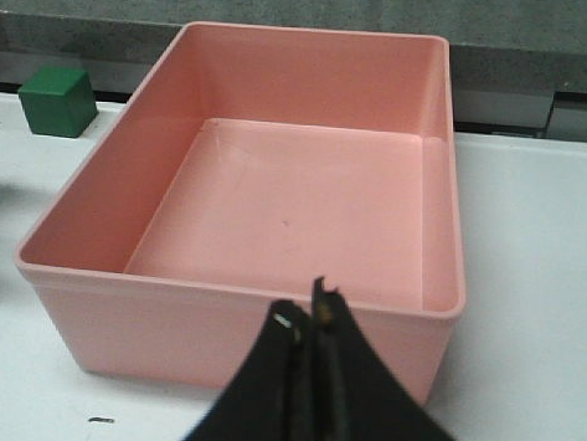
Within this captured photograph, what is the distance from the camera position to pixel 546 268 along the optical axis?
0.46m

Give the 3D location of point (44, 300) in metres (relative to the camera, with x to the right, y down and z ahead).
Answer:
(-0.139, 0.044, 0.347)

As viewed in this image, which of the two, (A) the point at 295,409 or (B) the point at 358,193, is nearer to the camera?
(A) the point at 295,409

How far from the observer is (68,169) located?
0.56m

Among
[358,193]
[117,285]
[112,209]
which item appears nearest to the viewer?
[117,285]

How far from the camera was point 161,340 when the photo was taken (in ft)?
1.17

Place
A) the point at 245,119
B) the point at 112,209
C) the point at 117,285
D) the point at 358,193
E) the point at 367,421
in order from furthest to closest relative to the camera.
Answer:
the point at 245,119, the point at 358,193, the point at 112,209, the point at 117,285, the point at 367,421

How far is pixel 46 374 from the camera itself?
0.40m

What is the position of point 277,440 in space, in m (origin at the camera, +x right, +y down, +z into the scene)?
(-0.002, 0.025, 0.072)

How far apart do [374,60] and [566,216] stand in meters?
0.21

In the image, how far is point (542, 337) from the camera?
41.6 centimetres

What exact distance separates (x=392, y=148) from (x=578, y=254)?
18.5 cm

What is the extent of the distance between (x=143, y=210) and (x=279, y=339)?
404 millimetres

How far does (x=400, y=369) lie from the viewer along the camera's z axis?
33.8 cm

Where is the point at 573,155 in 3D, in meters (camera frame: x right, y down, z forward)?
(0.260, -0.060, 0.565)

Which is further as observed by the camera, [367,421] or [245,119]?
[245,119]

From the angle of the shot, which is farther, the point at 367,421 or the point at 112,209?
the point at 112,209

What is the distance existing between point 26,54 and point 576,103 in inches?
21.52

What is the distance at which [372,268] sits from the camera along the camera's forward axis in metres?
0.46

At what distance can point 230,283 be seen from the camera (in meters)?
0.45

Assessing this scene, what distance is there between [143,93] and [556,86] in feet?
1.18

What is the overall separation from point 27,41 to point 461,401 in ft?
1.72

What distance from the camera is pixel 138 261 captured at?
46.6 centimetres
